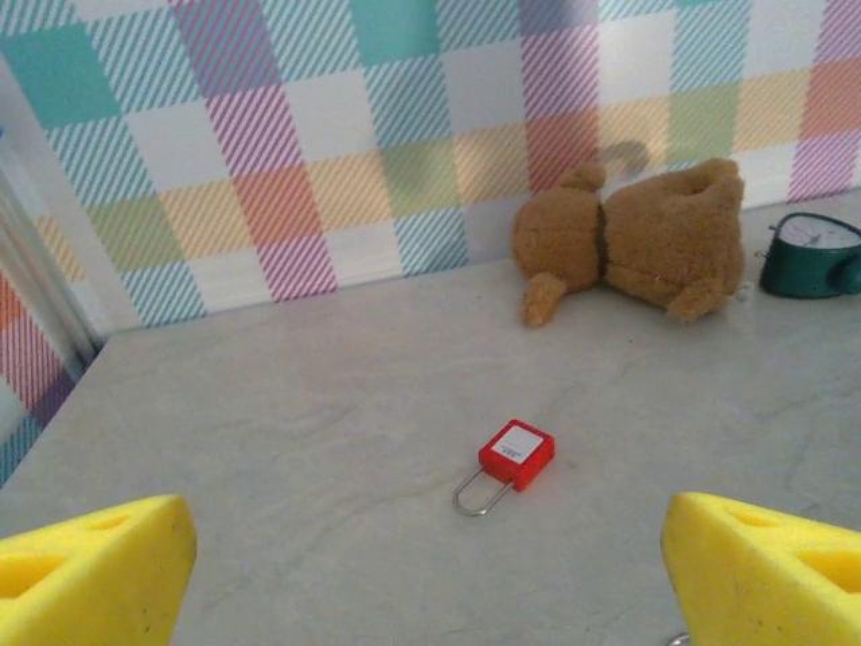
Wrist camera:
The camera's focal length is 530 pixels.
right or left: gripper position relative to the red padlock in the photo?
left
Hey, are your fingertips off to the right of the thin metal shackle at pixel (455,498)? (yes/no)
no
